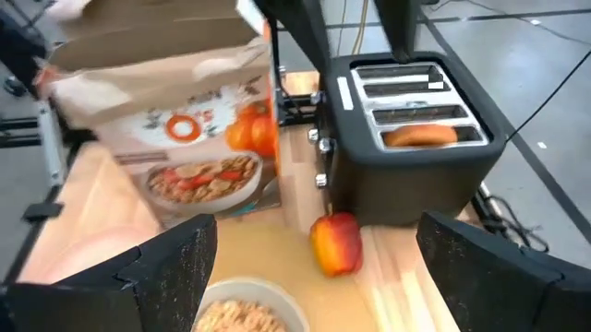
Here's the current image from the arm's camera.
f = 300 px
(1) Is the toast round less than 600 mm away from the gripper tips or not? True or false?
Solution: true
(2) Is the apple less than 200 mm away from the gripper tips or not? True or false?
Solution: false
